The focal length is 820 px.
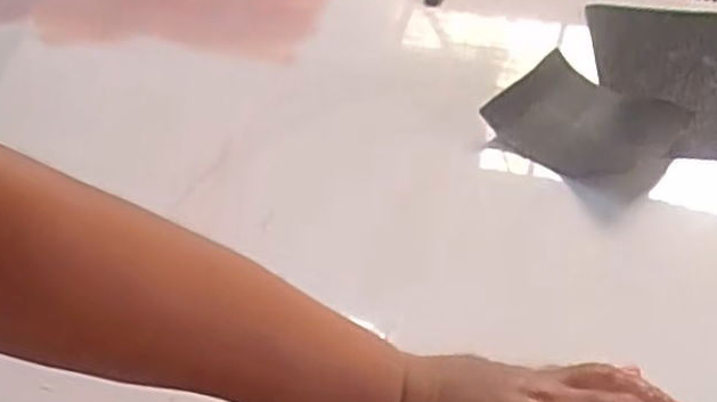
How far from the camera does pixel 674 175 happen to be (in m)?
1.82

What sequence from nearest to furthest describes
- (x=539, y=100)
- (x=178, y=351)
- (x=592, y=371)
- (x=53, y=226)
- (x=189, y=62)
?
1. (x=53, y=226)
2. (x=178, y=351)
3. (x=592, y=371)
4. (x=539, y=100)
5. (x=189, y=62)

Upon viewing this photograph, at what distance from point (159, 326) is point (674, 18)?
629 mm

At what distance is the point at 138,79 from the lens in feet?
2.59

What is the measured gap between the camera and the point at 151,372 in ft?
1.26

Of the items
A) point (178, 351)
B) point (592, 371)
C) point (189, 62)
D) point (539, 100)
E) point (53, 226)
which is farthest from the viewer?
point (189, 62)

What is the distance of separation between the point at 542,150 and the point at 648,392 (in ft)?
0.85

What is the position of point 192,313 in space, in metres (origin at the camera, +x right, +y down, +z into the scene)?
(-0.076, 0.051, 0.376)

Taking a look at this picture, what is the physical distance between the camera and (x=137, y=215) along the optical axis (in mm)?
368

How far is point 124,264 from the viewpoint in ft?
1.18

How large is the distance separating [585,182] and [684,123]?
11.9 centimetres

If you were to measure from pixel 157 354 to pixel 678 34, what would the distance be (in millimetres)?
609

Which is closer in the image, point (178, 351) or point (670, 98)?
point (178, 351)

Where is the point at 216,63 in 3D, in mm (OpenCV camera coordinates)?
(-131, -128, 751)

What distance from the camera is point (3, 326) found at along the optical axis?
34.2 cm

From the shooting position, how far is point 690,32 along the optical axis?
77.6 cm

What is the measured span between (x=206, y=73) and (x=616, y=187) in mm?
377

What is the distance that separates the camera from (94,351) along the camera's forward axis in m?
0.37

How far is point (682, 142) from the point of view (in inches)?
25.22

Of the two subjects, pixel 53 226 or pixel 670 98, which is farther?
pixel 670 98

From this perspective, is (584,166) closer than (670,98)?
Yes

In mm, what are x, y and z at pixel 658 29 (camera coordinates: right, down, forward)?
(288, -166, 774)

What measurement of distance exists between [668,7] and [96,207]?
26.57 inches
